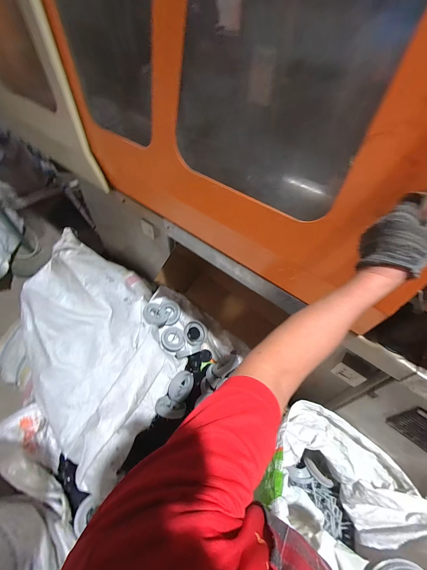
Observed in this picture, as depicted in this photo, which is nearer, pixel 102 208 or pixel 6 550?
pixel 6 550

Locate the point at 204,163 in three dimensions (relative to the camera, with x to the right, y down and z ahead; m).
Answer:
(-0.023, -0.300, 0.599)

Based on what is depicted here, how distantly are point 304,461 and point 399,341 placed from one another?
0.645 metres

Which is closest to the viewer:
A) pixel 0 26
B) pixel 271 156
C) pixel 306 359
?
pixel 306 359

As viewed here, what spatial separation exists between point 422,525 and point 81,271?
1.533 metres

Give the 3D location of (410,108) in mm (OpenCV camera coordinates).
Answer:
(247, -220, 303)

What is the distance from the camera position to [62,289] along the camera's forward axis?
120.5 cm

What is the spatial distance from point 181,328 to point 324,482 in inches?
35.35

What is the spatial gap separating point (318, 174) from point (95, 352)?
116.8cm

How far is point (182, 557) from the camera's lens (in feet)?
0.482

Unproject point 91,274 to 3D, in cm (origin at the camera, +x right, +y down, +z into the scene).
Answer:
(-60.0, -5.1, 119.4)

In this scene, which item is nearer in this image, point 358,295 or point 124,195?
point 358,295

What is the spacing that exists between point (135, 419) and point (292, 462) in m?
0.660

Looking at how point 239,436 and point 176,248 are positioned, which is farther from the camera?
point 176,248

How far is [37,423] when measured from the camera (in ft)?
3.472

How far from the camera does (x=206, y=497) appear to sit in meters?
0.177

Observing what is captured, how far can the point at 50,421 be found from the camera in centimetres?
107.8

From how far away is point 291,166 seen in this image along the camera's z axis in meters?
0.703

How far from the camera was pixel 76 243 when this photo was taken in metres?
1.113

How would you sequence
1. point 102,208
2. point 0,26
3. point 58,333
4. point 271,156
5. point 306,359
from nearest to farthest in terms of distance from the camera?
point 306,359 < point 271,156 < point 0,26 < point 58,333 < point 102,208

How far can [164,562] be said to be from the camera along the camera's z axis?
0.468ft

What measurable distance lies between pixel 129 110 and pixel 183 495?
1050mm

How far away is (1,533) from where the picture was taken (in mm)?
687
